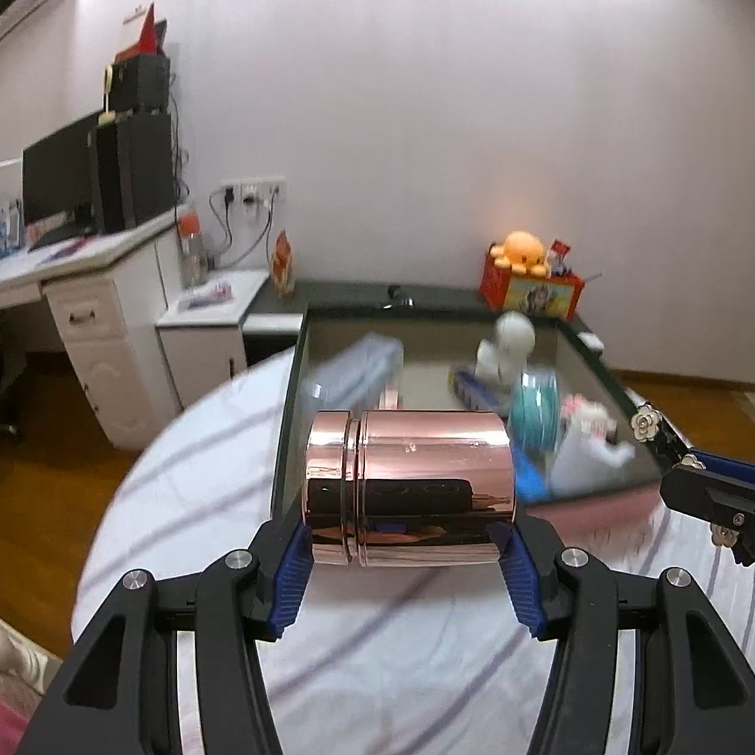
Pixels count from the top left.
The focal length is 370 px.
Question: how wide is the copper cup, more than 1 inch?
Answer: Yes.

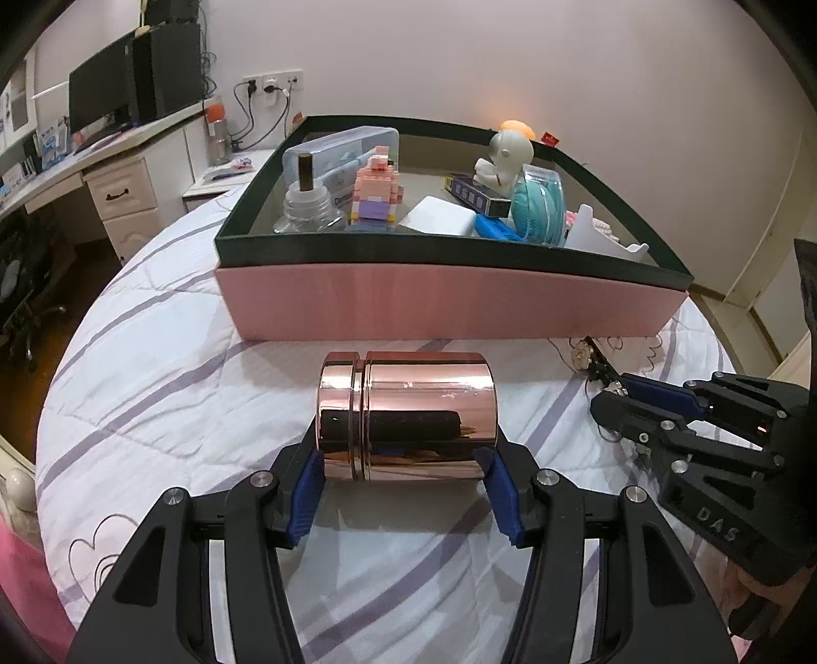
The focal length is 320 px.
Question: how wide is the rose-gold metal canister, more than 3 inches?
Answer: No.

